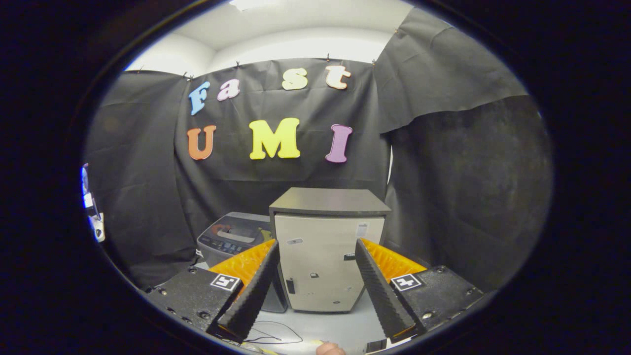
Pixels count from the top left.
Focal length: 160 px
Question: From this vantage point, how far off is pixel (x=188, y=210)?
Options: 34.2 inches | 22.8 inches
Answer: 34.2 inches

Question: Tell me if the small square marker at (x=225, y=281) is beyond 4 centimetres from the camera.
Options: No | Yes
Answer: Yes

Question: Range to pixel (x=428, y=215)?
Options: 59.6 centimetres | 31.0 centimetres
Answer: 59.6 centimetres

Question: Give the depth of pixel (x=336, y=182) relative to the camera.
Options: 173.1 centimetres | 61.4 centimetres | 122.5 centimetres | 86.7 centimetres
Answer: 86.7 centimetres

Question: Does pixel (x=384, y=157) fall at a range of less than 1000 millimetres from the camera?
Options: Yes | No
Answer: Yes

